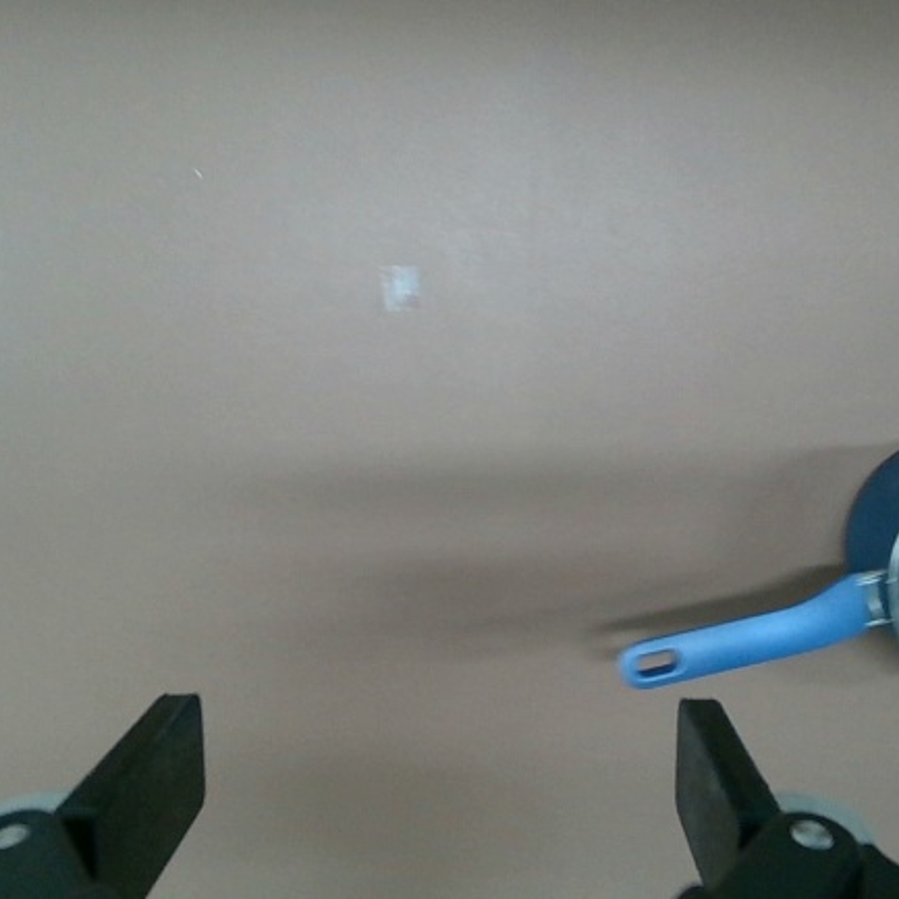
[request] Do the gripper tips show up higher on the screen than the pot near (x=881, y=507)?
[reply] no
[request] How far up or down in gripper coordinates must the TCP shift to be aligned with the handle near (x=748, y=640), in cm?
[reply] down by 10.4
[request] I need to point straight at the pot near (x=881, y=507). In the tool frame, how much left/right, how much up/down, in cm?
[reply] right by 26.4, down by 3.4
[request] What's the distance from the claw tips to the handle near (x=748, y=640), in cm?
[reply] 36.7
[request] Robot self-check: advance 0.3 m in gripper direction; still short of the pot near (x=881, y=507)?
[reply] yes
